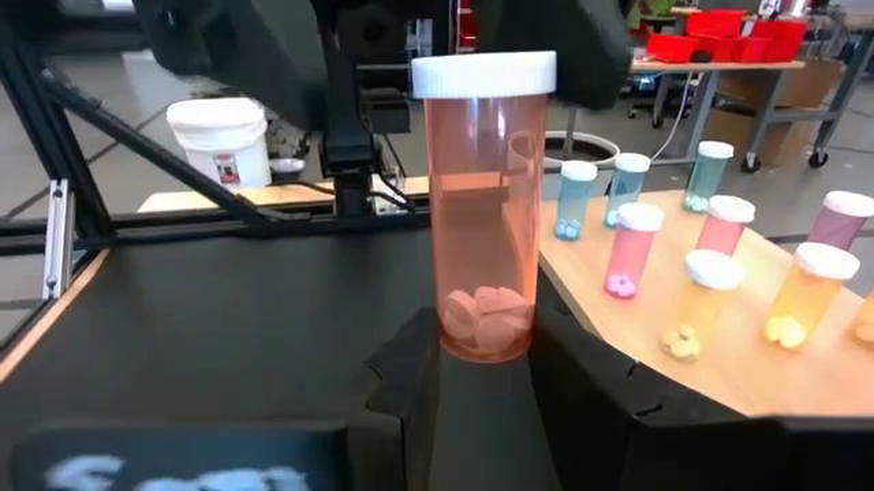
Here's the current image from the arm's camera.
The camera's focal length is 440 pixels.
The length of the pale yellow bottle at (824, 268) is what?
2.5 inches
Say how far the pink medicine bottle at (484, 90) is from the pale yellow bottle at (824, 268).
10.0 inches
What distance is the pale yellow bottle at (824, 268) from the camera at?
9.2 inches
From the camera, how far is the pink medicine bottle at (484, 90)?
3.0 inches
